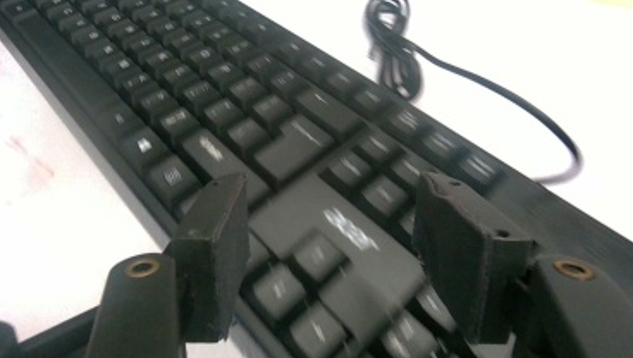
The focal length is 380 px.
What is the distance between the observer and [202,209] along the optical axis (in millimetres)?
80

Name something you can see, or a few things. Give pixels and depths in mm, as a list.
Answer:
- keys (221,111): 178 mm

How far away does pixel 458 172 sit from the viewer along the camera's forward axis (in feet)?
0.534

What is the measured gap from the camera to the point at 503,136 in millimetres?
208

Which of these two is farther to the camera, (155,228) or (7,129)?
(7,129)

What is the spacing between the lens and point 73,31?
8.58 inches

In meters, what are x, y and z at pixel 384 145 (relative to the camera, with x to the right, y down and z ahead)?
(0.030, -0.015, 0.168)

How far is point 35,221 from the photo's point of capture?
0.160 meters

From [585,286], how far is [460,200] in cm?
2.8

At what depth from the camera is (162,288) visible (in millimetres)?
61

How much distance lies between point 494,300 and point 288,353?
0.231ft

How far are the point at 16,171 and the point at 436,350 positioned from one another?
0.203 metres

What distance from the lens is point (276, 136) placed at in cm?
17.4

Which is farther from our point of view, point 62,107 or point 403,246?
point 62,107

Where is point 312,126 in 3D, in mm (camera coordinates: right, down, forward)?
(-2, -24, 173)

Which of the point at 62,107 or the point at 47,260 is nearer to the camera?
the point at 47,260

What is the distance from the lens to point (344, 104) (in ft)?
0.626

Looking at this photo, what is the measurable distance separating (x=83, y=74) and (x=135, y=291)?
18.1cm
